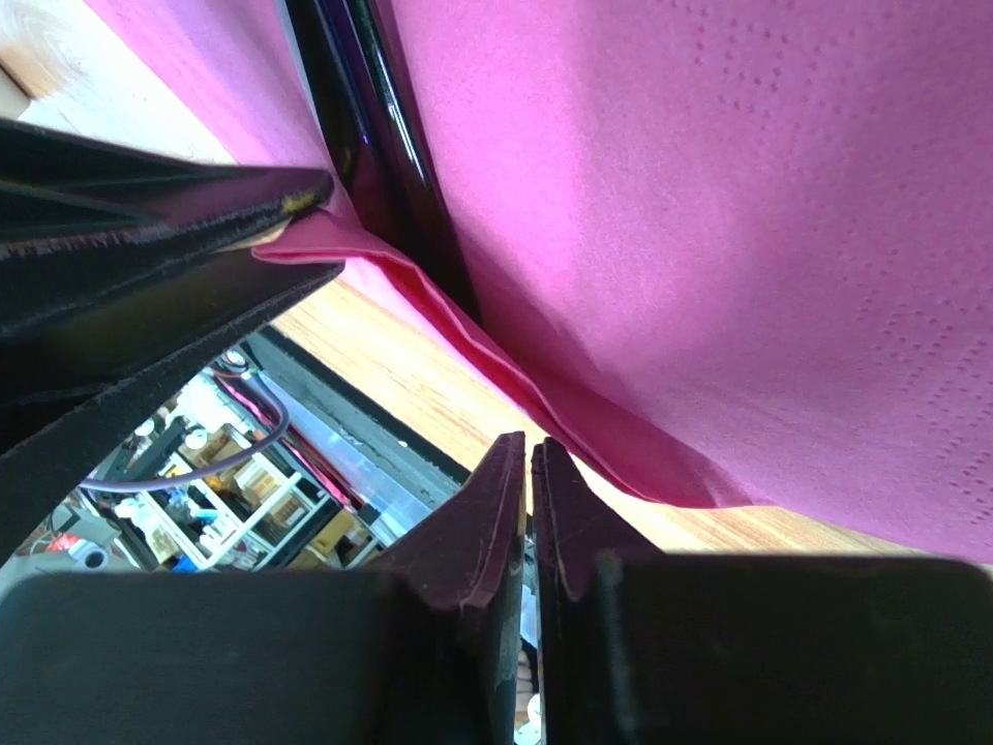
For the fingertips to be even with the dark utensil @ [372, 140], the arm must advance 3.0 cm.
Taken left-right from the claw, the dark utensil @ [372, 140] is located 2.9 cm to the left.
